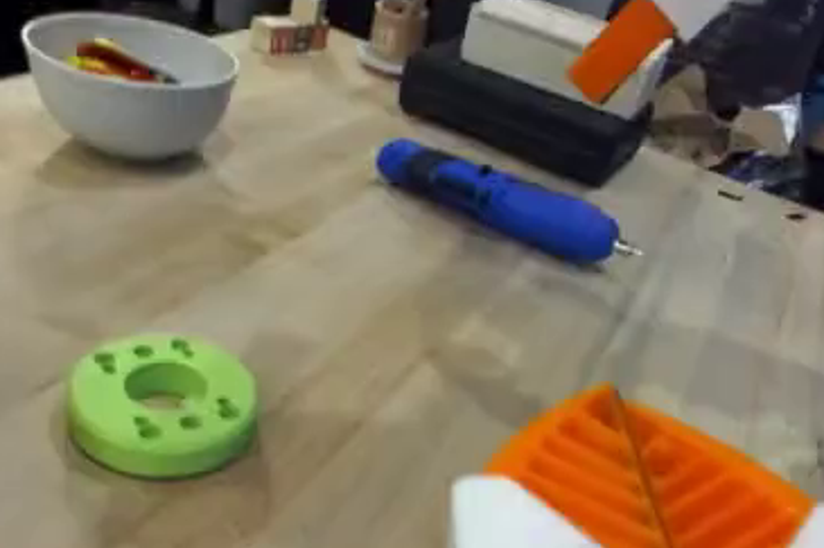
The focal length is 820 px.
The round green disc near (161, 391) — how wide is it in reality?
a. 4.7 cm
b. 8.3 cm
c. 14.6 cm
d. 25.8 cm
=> b
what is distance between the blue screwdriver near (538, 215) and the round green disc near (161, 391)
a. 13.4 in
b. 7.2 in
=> a
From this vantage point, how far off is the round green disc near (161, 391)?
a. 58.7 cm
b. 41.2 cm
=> b
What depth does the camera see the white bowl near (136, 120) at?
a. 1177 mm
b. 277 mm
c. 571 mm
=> c
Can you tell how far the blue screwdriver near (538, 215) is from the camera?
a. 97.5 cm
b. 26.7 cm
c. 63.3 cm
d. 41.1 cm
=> c
